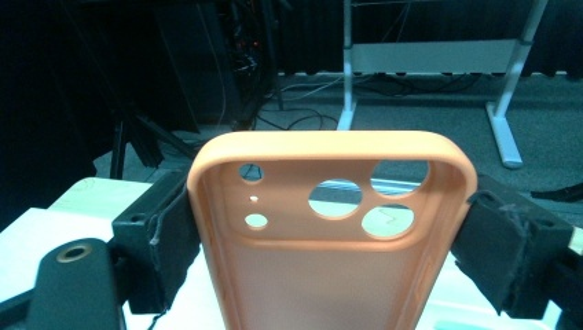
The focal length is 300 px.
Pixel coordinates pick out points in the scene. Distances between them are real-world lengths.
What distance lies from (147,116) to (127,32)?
1.224ft

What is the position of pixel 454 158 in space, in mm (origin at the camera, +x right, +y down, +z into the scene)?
(39, -1, 70)

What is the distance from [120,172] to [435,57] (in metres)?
1.57

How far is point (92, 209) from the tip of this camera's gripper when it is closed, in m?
0.51

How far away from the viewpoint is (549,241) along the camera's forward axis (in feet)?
0.20

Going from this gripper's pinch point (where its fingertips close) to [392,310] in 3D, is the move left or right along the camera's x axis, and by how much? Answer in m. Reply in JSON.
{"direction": "right", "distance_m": 0.029}

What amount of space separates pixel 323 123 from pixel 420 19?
770 millimetres

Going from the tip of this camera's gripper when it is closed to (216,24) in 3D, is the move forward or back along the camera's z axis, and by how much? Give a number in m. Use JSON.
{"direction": "forward", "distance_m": 1.179}

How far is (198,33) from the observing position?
127.0cm

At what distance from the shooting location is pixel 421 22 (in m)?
1.64

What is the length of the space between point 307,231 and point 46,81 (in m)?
1.40

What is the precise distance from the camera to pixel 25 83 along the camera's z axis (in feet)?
3.40

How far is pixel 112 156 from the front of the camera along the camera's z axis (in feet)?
4.51

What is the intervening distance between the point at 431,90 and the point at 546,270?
1978 mm

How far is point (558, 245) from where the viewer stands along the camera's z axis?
6.2 cm

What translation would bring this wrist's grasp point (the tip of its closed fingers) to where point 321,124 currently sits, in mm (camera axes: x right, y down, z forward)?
(161, -230, 1574)

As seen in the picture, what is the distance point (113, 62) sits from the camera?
1.27 m

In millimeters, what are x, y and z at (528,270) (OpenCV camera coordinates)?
(51, 23, 64)

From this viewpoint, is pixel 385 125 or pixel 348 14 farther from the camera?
pixel 385 125

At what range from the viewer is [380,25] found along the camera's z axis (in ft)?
5.49

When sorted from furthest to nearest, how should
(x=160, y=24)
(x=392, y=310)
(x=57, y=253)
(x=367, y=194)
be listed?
(x=160, y=24), (x=392, y=310), (x=367, y=194), (x=57, y=253)

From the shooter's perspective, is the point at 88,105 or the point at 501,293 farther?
the point at 88,105

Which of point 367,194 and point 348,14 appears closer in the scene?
point 367,194

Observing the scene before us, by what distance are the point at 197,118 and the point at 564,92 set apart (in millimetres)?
2008

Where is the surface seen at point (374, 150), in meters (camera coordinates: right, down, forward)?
(0.019, -0.003, 0.069)

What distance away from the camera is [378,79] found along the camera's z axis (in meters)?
1.99

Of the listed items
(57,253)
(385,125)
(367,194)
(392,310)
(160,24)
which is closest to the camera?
(57,253)
